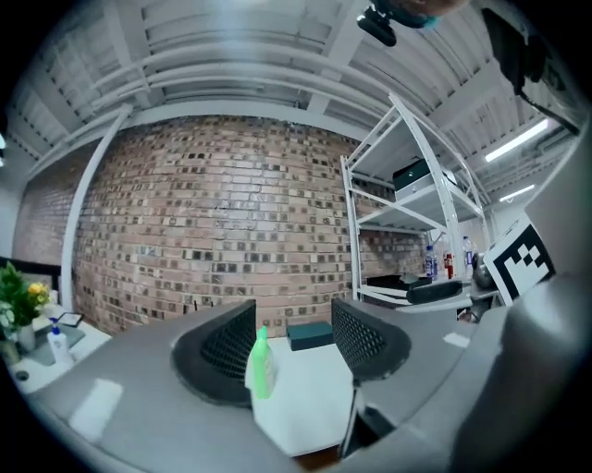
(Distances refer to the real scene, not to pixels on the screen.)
**Question:** How distant is the spot at [191, 340] from the spot at [263, 178]?
**Answer:** 35.8 inches

**Question:** What is the distance between the camera and the spot at [191, 340]?
**Answer:** 1.5 inches

**Question:** Depth difference? the spot at [355, 200] vs. the spot at [263, 178].
**Answer:** 5.5 inches

**Question:** What's the depth to the spot at [236, 200]?
**Answer:** 30.3 inches

**Question:** distance the spot at [333, 198] and the spot at [290, 227]
**Answer:** 14.9 inches

**Question:** What distance separates the spot at [236, 200] from the spot at [355, 200]?
**Answer:** 32.4 inches

**Question:** Report the depth value at the spot at [290, 227].
**Answer:** 32.1 inches

**Question:** How far does the camera sit from the spot at [297, 210]?
**Answer:** 33.4 inches

